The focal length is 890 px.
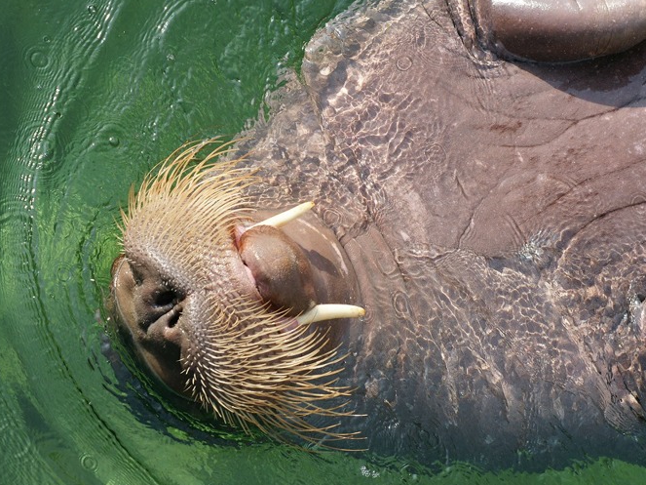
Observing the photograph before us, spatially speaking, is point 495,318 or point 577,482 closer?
point 495,318

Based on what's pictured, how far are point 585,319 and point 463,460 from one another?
106 centimetres

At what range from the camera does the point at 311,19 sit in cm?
581

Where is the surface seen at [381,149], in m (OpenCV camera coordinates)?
(0.32, -0.51, 4.87)

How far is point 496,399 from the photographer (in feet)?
15.4

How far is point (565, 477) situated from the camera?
5.47 metres

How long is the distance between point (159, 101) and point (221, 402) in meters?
2.61

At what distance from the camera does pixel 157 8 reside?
19.5ft

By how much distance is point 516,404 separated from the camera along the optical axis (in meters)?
4.69

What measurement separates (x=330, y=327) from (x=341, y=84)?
5.05 ft

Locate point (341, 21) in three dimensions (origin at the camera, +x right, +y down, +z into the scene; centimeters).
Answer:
(11, -136, 546)

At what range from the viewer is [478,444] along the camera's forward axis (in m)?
4.84

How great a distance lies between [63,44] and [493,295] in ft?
10.9

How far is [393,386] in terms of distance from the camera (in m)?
4.66

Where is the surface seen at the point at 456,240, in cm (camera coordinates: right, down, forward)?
(70, -1, 467)

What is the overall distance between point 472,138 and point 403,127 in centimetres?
38

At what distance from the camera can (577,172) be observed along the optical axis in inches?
180

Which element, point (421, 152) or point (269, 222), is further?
point (421, 152)

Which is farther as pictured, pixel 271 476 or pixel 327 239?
pixel 271 476

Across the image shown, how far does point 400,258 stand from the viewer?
4.77 m

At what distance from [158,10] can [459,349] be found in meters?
3.09
